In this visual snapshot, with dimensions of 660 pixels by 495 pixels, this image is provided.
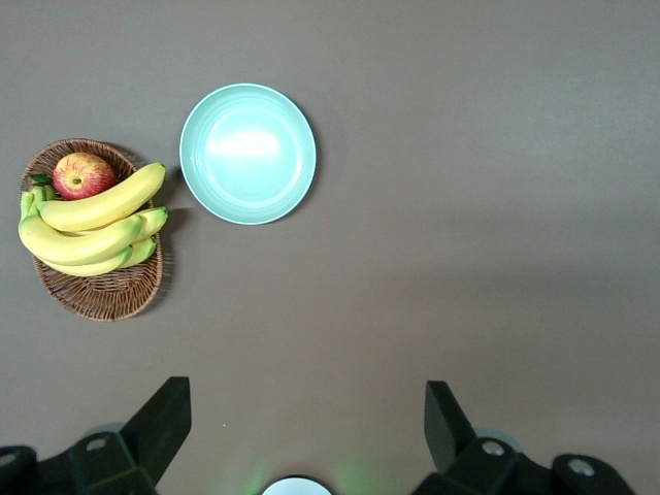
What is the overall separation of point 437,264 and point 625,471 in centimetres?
49.6

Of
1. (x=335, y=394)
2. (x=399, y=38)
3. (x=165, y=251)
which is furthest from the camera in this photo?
(x=335, y=394)

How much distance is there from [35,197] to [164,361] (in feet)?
1.04

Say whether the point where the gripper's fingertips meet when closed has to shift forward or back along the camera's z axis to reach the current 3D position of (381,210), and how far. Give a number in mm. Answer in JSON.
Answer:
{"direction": "forward", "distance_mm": 442}

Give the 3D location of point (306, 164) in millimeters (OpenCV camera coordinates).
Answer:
(-39, -128, 584)

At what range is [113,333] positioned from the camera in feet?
2.20

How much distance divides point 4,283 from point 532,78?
0.89m

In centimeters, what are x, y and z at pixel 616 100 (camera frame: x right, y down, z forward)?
(39.9, -21.4, 55.9)

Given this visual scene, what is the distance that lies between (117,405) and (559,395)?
761 mm

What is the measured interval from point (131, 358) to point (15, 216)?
0.29 metres

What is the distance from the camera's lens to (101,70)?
0.58m

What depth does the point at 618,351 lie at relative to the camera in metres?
0.64

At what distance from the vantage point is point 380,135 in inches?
22.97

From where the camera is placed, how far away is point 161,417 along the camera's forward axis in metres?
0.13

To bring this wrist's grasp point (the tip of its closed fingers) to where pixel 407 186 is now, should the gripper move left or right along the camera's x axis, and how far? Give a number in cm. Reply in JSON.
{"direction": "right", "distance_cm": 12.2}

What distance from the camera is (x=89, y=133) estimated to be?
60.0 centimetres

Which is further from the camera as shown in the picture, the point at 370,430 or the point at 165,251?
the point at 370,430

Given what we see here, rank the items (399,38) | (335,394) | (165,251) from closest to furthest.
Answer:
(399,38)
(165,251)
(335,394)

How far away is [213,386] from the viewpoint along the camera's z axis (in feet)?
2.24

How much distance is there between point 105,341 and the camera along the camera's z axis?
2.216 feet

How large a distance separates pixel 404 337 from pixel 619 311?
0.34m

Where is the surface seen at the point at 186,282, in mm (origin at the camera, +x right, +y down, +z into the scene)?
(-238, 49, 645)

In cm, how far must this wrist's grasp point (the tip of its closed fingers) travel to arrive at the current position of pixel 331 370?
52.1

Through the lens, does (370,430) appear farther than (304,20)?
Yes

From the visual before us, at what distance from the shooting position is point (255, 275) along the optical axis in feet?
2.09

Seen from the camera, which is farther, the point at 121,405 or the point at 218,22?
the point at 121,405

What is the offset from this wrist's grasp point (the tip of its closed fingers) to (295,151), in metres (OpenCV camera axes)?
(-0.045, -0.210, 0.421)
